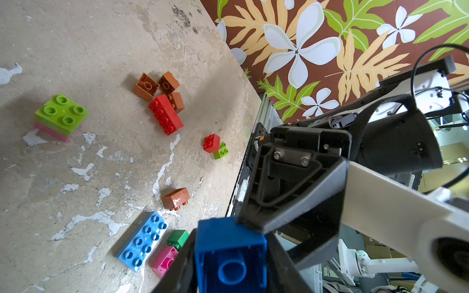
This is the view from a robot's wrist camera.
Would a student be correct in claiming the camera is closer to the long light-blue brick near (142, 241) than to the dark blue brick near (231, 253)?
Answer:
No.
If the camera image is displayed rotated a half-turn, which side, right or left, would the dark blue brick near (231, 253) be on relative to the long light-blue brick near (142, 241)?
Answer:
Left.
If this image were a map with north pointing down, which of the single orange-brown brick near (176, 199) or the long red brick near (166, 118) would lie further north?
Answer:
The single orange-brown brick.
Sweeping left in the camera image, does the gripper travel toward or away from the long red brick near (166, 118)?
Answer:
Toward.
